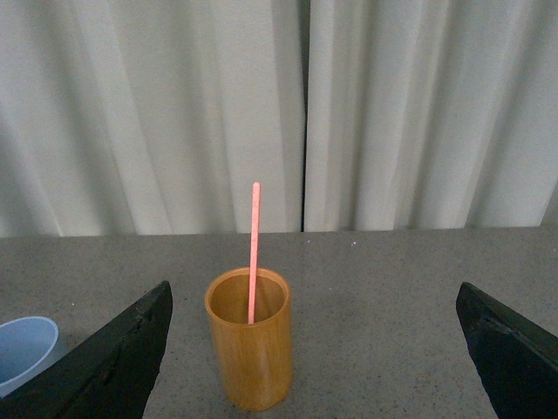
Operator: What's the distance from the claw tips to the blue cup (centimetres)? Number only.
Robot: 38.2
